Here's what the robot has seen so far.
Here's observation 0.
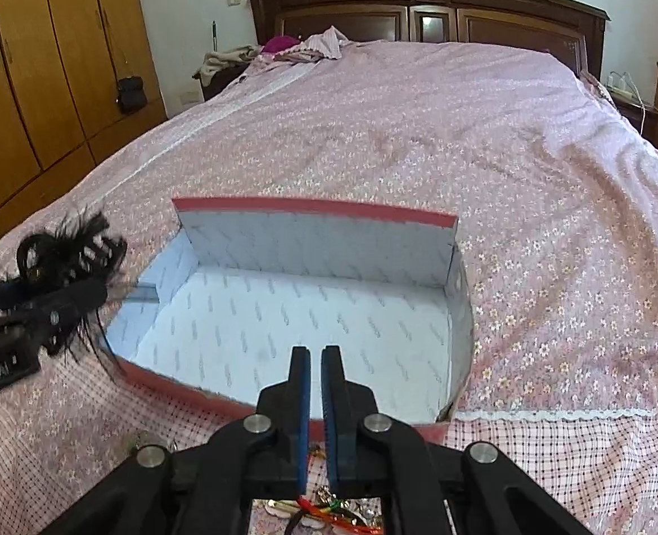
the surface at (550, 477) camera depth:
0.16 m
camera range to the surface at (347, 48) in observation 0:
1.33 m
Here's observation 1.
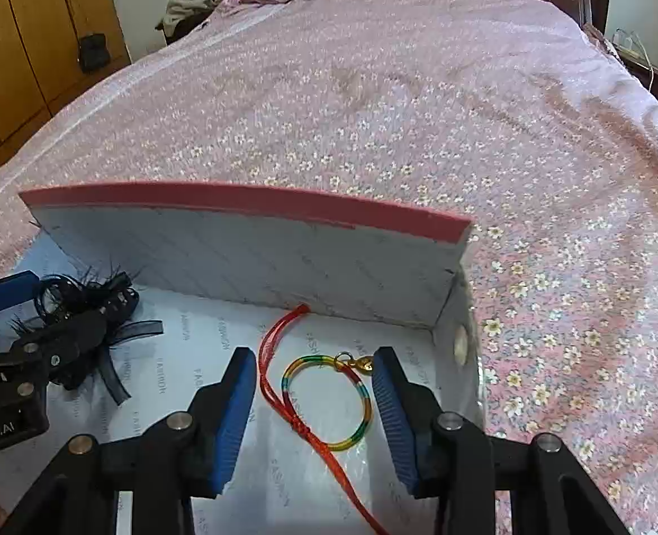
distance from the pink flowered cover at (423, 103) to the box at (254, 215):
0.30 m
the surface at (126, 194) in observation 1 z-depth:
0.14 m
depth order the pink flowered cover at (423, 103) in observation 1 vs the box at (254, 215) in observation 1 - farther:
the pink flowered cover
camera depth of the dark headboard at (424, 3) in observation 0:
1.38 m
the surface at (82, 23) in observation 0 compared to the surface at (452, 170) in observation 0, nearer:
the surface at (452, 170) in observation 0
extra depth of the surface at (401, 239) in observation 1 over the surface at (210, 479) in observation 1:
0.06 m
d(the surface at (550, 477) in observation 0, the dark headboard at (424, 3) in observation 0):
1.99 m
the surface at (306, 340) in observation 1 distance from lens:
0.18 m
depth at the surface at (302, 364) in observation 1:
0.17 m
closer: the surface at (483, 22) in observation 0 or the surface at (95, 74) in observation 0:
the surface at (483, 22) in observation 0
